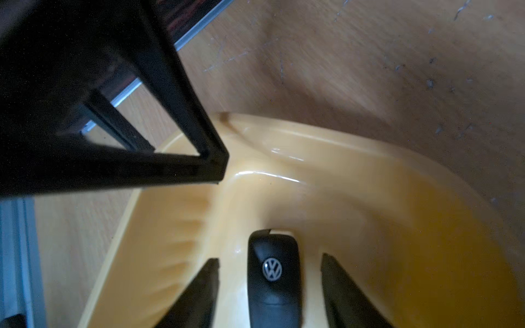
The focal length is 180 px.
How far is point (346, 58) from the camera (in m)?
0.16
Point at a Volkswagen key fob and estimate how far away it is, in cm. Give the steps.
Location: (274, 265)
Endpoints: (247, 278), (300, 278)
Apparent size = 300 - 247 = 53 px
Real size ≈ 3.3 cm
Depth = focal length · real size / apparent size = 180 · 3.3 / 53 = 11.2 cm
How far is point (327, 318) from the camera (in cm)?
8.2
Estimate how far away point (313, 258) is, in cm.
12.8
